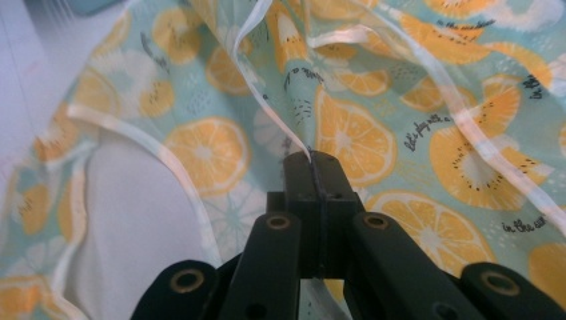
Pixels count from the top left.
Quick sanity check: the spot at pixel x=325, y=211 more than 0.035 m out from the camera? Answer yes or no.
Answer: Yes
Is distance camera to the spot at pixel x=513, y=211 smaller than 0.3 m? Answer yes or no.
Answer: Yes
Checking: how far is the spot at pixel x=280, y=223 from my camera right now? Reply in plain English.
Answer: It's about 0.076 m away.
